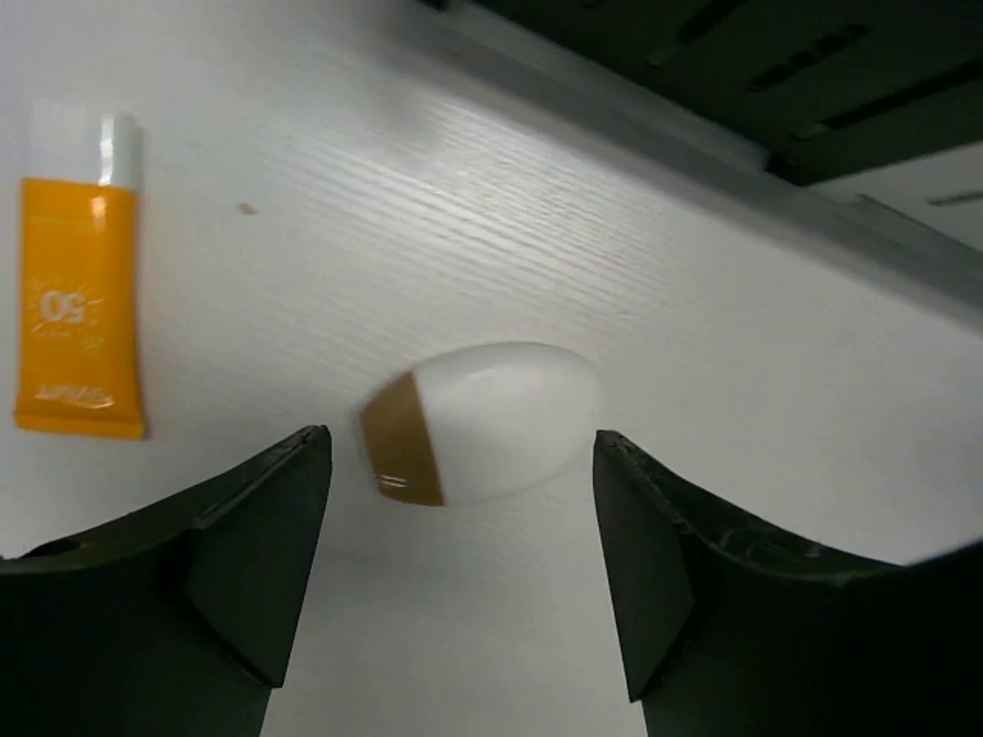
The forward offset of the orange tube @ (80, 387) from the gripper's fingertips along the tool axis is 49 millimeters.
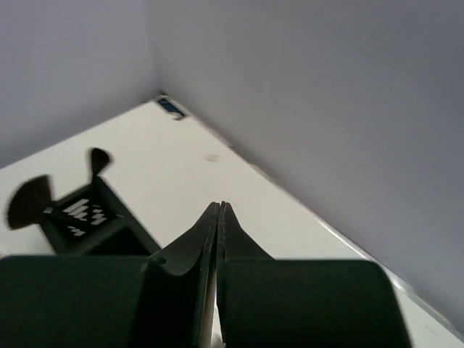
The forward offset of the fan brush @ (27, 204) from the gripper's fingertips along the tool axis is 125 millimeters.
